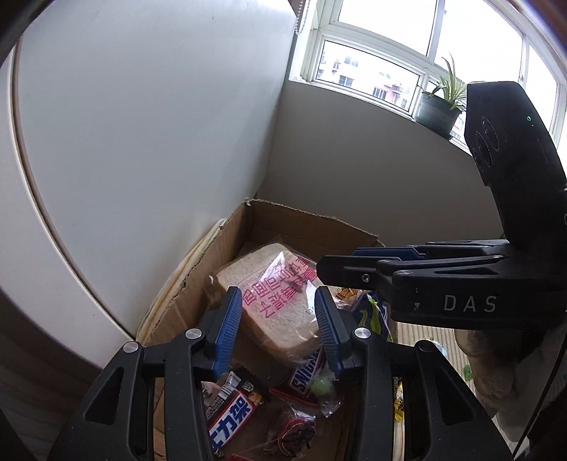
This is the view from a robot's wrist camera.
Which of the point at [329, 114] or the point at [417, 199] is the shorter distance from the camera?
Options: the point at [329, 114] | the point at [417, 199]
the point at [329, 114]
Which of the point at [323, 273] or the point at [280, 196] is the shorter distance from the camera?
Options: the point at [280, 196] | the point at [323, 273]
the point at [323, 273]
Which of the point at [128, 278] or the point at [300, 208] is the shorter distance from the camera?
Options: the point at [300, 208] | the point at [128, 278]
the point at [128, 278]
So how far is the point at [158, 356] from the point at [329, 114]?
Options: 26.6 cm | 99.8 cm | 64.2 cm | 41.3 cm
64.2 cm
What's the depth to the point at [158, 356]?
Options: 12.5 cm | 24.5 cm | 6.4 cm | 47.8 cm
6.4 cm
